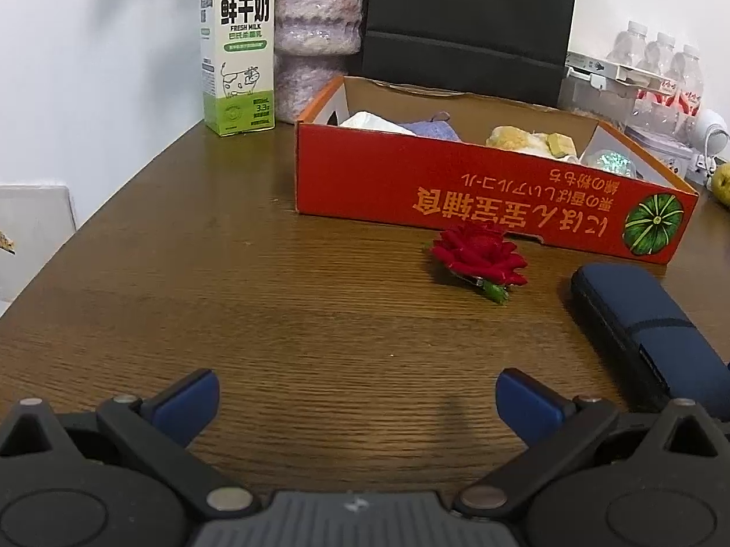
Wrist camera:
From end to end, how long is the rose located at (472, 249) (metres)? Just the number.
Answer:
0.06
